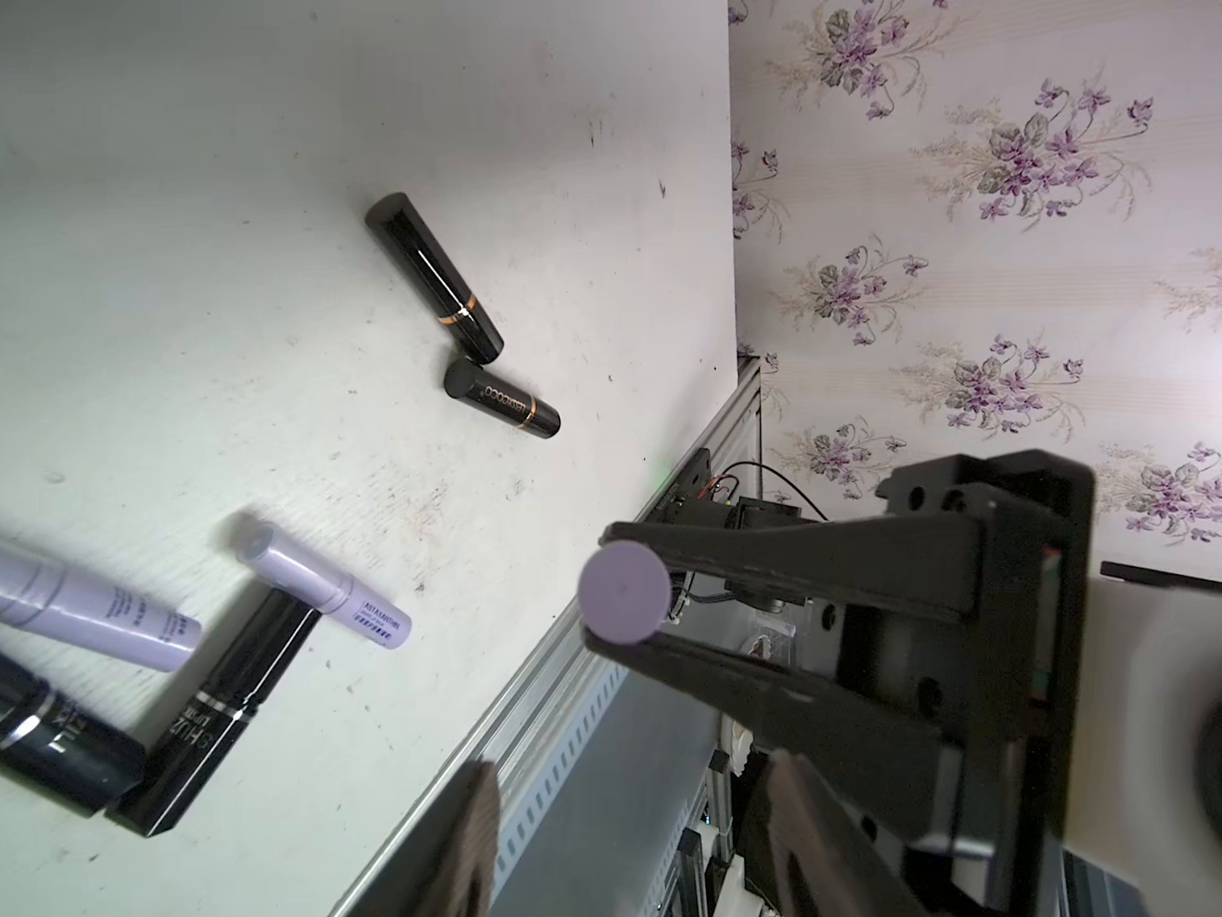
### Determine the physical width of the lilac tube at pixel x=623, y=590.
About 1.7 centimetres, judging by the image.

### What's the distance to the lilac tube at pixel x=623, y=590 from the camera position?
9.7 centimetres from the camera.

